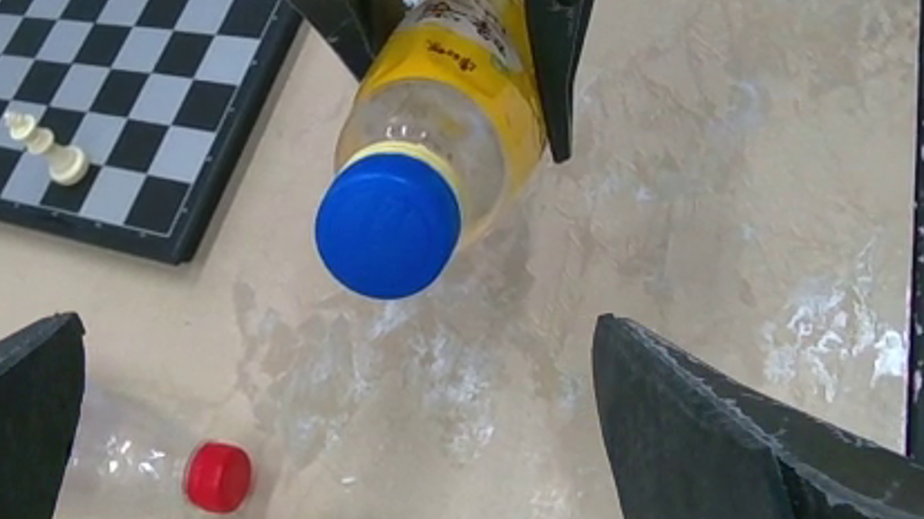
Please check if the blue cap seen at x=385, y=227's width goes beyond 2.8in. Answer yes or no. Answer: No
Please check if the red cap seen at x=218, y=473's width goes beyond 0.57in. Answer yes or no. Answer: Yes
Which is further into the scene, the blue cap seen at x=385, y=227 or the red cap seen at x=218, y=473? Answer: The red cap, by depth.
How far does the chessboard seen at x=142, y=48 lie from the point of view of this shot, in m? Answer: The chessboard seen at x=142, y=48 sits about 0.592m away.
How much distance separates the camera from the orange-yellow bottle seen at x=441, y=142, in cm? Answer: Around 21.3cm.
